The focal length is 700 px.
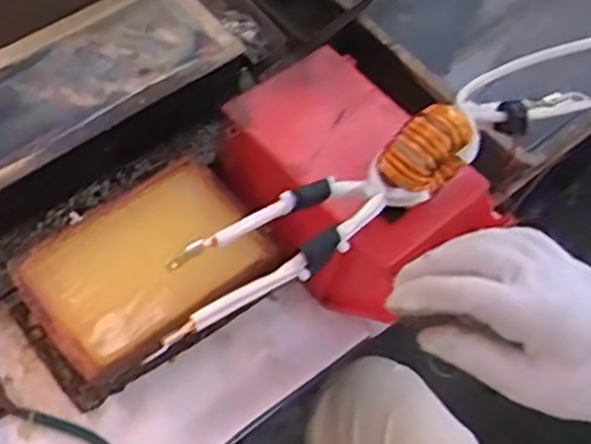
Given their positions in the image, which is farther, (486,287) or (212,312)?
(212,312)

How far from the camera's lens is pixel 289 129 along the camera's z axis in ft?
2.055

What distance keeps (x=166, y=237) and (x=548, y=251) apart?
32.6 centimetres

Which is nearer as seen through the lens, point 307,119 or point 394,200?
point 394,200

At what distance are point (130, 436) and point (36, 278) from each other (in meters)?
0.154

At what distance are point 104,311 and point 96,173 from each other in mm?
178

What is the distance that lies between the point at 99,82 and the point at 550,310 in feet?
1.498

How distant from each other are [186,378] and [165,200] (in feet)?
0.518

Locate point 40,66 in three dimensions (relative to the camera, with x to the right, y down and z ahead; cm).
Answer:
(-24.9, -15.2, 66.3)

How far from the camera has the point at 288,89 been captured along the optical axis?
657 millimetres

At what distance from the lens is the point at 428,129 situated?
52.7 centimetres

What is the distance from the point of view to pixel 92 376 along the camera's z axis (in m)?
0.536

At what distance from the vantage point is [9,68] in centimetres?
66.0

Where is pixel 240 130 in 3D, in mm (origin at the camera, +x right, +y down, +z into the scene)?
(-50, -81, 619)

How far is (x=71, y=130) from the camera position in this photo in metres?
0.614

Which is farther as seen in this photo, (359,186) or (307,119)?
(307,119)

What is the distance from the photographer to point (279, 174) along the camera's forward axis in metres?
0.615

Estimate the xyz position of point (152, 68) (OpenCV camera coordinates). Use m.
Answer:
(-0.139, -0.149, 0.673)

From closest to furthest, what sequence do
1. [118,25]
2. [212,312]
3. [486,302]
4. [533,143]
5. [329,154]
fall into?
[486,302]
[212,312]
[329,154]
[118,25]
[533,143]

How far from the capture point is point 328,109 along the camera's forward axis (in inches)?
25.46

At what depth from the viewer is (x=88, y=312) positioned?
0.582 metres

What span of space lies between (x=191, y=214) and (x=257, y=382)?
157 millimetres

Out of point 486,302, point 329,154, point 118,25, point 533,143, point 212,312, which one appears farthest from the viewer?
point 533,143
